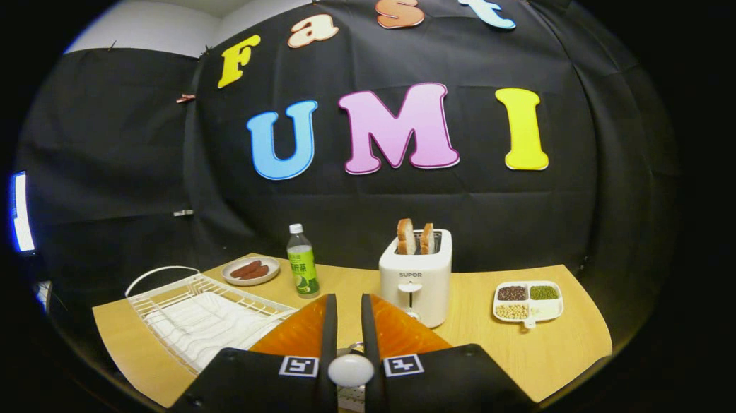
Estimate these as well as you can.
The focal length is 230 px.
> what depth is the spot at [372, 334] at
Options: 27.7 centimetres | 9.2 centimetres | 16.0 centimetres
9.2 centimetres
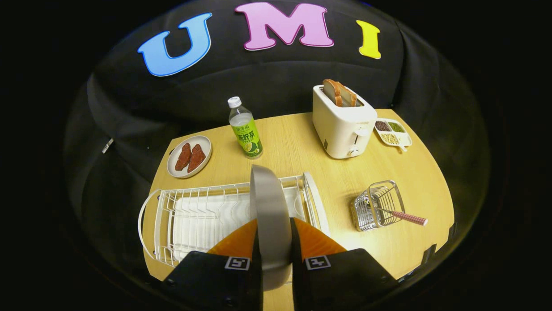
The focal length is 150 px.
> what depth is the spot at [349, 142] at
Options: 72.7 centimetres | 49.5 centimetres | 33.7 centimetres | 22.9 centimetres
33.7 centimetres
